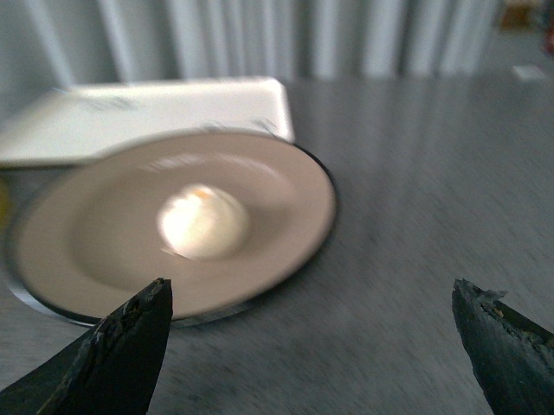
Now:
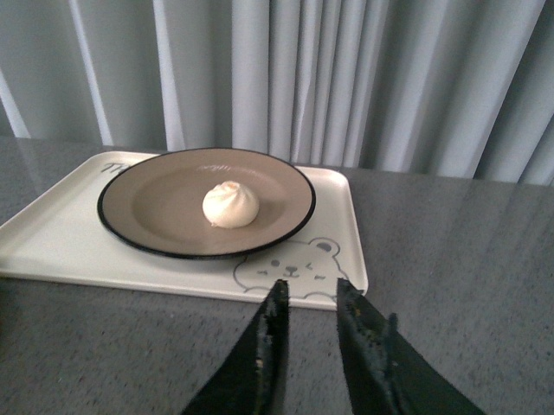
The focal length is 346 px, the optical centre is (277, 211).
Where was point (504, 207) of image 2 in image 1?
[417, 86]
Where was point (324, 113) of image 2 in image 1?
[256, 27]
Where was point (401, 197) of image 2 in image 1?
[331, 90]
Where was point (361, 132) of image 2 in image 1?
[292, 41]
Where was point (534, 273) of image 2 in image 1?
[430, 121]
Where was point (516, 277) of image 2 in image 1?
[415, 124]
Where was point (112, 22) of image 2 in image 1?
out of view
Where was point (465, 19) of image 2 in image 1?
out of view
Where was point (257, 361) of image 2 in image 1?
on the gripper
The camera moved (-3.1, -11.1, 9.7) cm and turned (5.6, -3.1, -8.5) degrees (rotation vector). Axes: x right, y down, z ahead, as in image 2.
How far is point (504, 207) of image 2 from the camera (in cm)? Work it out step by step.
Match in image 1: (417, 86)
Lens distortion: small
Without the rotation = (417, 86) rotated by (-5.6, 3.1, 8.5) degrees = (450, 143)
Parallax in y = 143 - 207 = -64 px
Pixels from centre = 143 - 211 = -68 px
Depth = (focal length · move down - pixels from centre · move ahead) / parallax = (346 · (-11.1) - (-68) · 9.7) / (-64) = (-3840.6 - (-659.6)) / (-64) = -3181 / (-64) = 49.7 cm
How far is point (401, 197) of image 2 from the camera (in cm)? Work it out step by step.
Match in image 1: (331, 90)
Lens distortion: small
Without the rotation = (331, 90) rotated by (-5.6, 3.1, 8.5) degrees = (363, 136)
Parallax in y = 136 - 197 = -61 px
Pixels from centre = 136 - 211 = -75 px
Depth = (focal length · move down - pixels from centre · move ahead) / parallax = (346 · (-11.1) - (-75) · 9.7) / (-61) = (-3840.6 - (-727.5)) / (-61) = -3113.1 / (-61) = 51.0 cm
